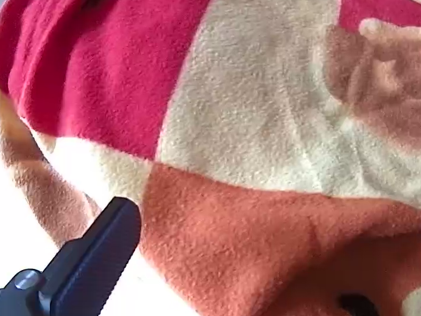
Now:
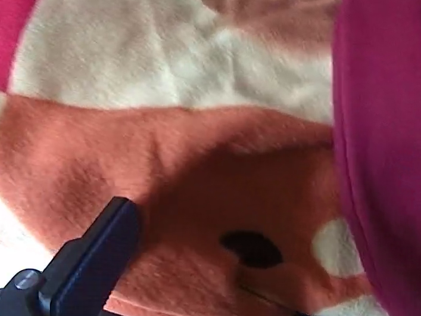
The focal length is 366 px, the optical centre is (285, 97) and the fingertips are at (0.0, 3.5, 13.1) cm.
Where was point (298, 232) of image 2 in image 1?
[394, 295]
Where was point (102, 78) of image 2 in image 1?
[248, 159]
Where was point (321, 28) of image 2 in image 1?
out of view
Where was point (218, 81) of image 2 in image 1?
[350, 172]
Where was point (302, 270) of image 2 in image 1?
out of view
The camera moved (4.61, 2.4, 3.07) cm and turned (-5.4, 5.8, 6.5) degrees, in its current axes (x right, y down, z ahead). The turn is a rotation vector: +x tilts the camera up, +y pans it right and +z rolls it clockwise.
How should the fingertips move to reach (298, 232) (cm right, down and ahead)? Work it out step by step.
Match in image 1: (394, 295)
Lens distortion: too large to triangulate
Depth by eye ~ 15.0 cm
Right of the camera ~ 0.6 cm
Down from the camera ~ 5.8 cm
From the fingertips = (right, down, depth) - fingertips = (0.6, 5.8, 15.0) - (0.0, 3.5, 13.1) = (0.6, 2.3, 1.9) cm
If I closed now, would that point be between the fingertips? no
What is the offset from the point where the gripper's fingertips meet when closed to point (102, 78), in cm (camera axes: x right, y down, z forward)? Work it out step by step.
Match in image 1: (248, 159)
Lens distortion: too large to triangulate
Depth by eye ~ 14.3 cm
Right of the camera ~ -7.9 cm
Down from the camera ~ -0.8 cm
From the fingertips = (right, down, depth) - fingertips = (-7.9, -0.8, 14.3) - (0.0, 3.5, 13.1) = (-7.9, -4.3, 1.2) cm
If I closed now, would that point be between the fingertips? no
